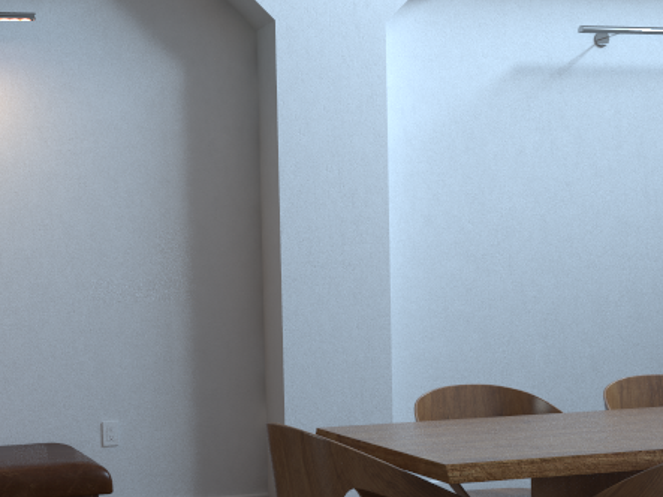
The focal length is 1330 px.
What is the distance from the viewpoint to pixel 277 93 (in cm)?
683

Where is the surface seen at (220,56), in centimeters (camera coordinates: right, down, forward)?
(-58, -100, 703)

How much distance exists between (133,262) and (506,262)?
2139mm

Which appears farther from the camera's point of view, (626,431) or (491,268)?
(491,268)

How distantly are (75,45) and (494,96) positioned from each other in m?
2.36

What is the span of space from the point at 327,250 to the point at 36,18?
1878 mm

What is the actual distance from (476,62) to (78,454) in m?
3.14

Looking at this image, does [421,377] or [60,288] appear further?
[421,377]

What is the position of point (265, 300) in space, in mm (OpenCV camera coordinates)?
(-349, 273, 7048)

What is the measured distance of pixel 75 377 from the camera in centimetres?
670

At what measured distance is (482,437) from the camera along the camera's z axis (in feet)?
13.3

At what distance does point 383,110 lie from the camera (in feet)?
23.1

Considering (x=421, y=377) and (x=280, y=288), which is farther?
(x=421, y=377)

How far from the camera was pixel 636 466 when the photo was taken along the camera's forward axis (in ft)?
12.1

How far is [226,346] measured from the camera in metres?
7.00

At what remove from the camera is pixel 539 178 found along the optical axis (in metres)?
7.70

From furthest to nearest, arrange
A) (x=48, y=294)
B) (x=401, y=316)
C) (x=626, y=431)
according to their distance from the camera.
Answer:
(x=401, y=316) > (x=48, y=294) > (x=626, y=431)

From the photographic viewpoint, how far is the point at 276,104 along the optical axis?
6.84 meters

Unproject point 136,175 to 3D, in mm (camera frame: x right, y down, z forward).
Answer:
(-1004, -376, 6851)

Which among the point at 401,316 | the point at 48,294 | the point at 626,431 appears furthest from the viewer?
the point at 401,316

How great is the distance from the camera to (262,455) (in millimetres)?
7056

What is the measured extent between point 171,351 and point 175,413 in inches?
13.1

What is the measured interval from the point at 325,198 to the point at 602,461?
343 cm
